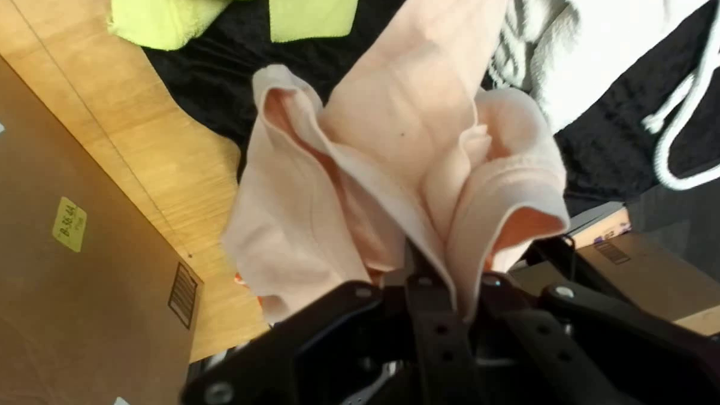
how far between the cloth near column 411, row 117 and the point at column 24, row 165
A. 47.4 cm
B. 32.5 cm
B
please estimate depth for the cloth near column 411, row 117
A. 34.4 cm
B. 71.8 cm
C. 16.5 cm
C
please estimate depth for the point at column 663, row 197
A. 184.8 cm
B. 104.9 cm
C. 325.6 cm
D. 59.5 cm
A
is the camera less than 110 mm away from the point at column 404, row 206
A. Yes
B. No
B
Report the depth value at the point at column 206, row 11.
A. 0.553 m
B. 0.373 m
B
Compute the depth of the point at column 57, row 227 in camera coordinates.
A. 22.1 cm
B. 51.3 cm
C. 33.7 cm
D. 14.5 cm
C
